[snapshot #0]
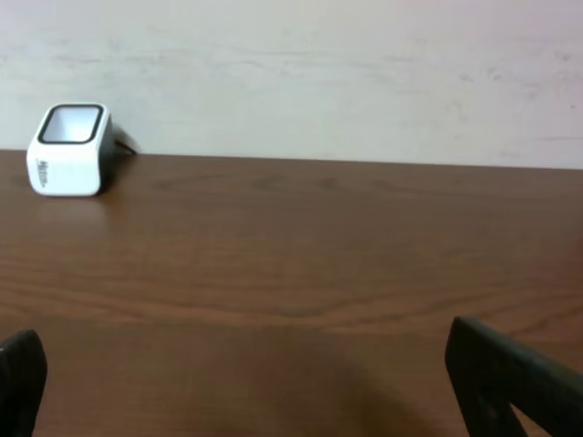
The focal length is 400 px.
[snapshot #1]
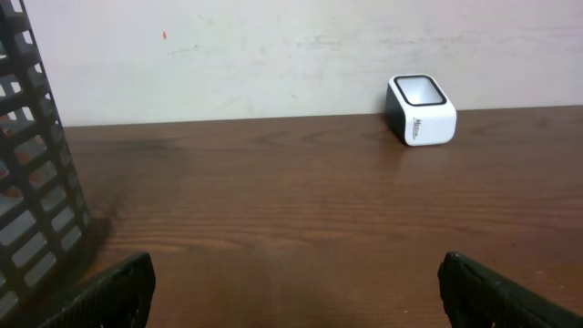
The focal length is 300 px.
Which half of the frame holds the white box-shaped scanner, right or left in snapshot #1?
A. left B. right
B
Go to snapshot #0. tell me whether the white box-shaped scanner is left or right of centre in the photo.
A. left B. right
A
